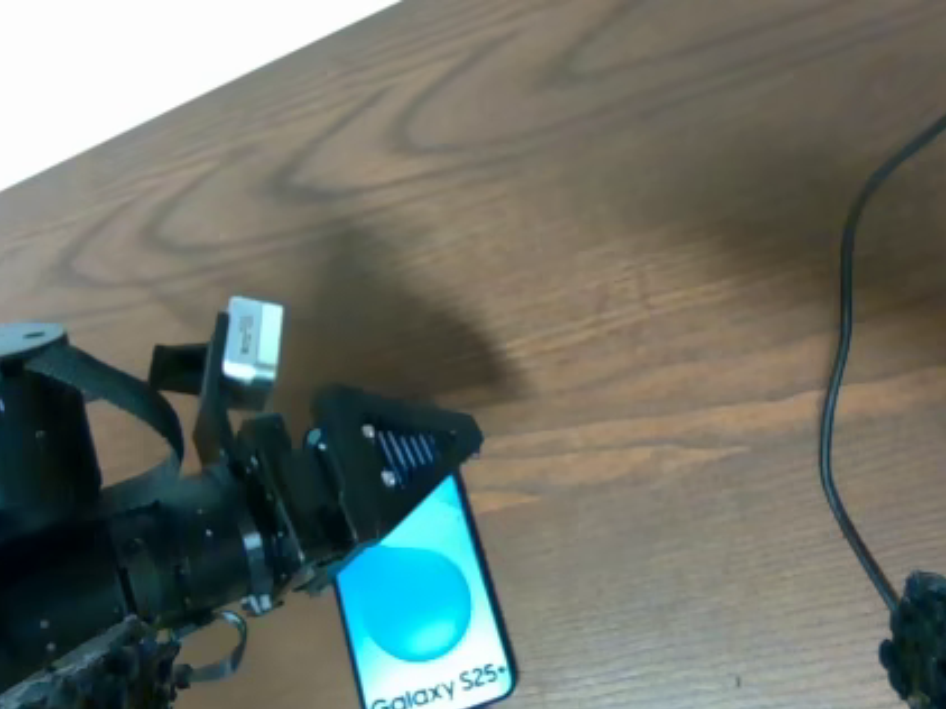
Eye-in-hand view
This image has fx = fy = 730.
The Euclidean distance from the gripper fingertips to the phone @ [429, 649] is 267 mm.
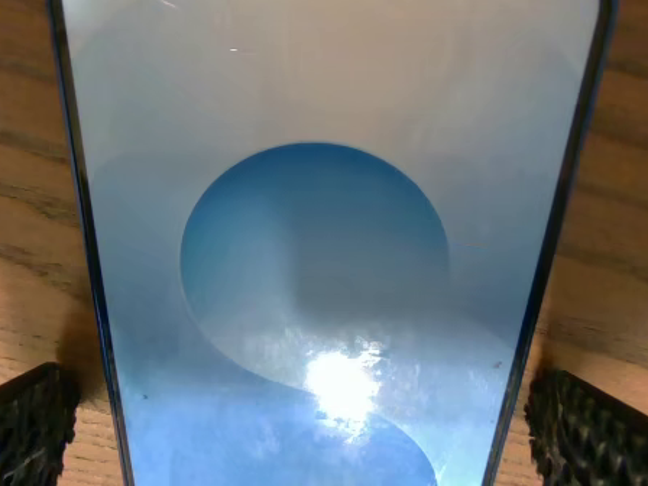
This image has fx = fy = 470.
The Euclidean distance from the gripper fingertips to the phone @ [326, 112] is 58 mm.
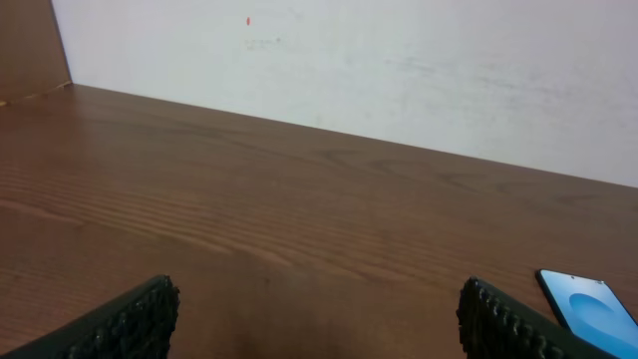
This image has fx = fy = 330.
The Euclidean distance from the gripper fingertips to the phone @ [590, 312] is 356 mm.
